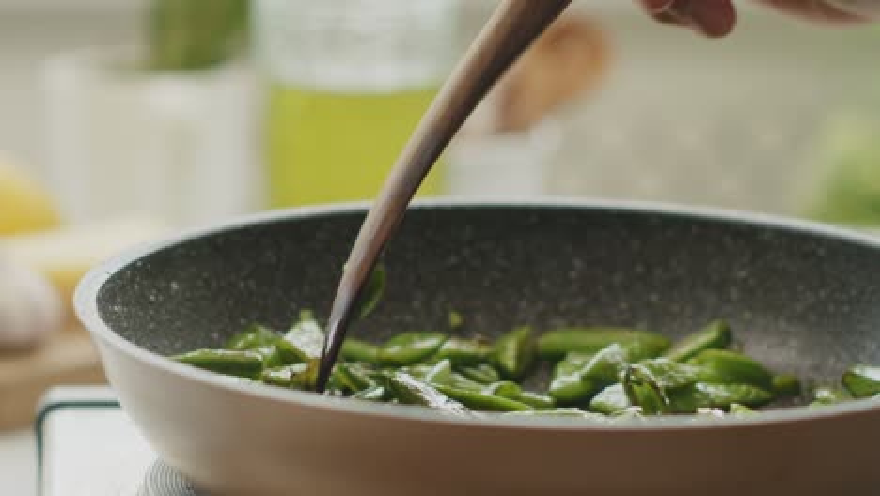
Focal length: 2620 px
Q1. Which is farther from the spot the photo was taken from, the chopped green bean @ 482,399 or the green liquid in jar?
A1. The green liquid in jar.

Q2. How far is the green liquid in jar @ 339,143 away from the chopped green bean @ 482,399? No need to be exact.
A2. 0.6 m.

Q3. How far does the camera sit from the green bean @ 597,341? No need to be exact.
A3. 1.0 m.

Q4. Say whether pixel 196,21 sits closer to the lens than pixel 79,31 does.
A4. Yes.

Q5. Range to pixel 589,124? No need to be exact.
A5. 1.8 m.

